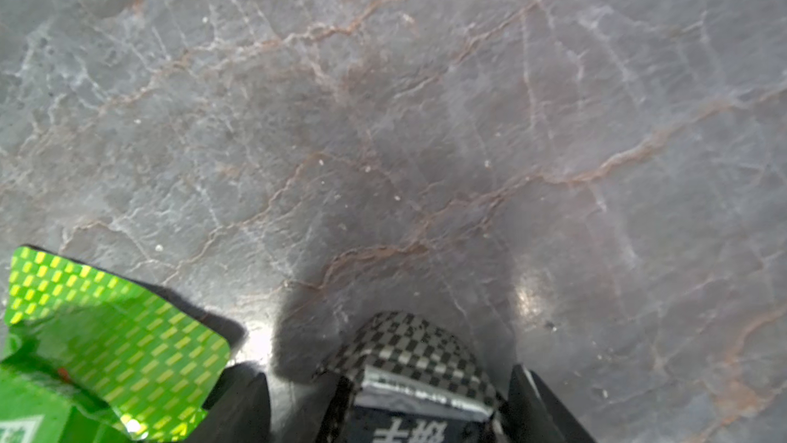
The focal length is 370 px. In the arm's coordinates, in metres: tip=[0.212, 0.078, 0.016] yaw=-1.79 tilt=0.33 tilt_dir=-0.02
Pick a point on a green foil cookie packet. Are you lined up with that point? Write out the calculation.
Green foil cookie packet: at (96, 388)
Spot straight below the gripper: (385, 407)
Gap right in the picture ~ -0.069 m
Gap up in the picture ~ 0.007 m
Picture right, in the arm's axes = (cos(yaw), sin(yaw)) = (cos(-1.79), sin(-1.79)) = (-0.217, -0.976)
Picture up, in the arm's axes = (-sin(yaw), cos(yaw)) = (0.976, -0.217)
Move = gap right * picture right + gap up * picture up = -0.069 * (-0.217, -0.976) + 0.007 * (0.976, -0.217) = (0.022, 0.066) m
Goal = tip + move = (0.212, 0.078) + (0.022, 0.066) = (0.234, 0.144) m
Length of the move = sqrt(0.022**2 + 0.066**2) = 0.070 m
Lined up (within 0.02 m)? 0.070 >= 0.02, so no
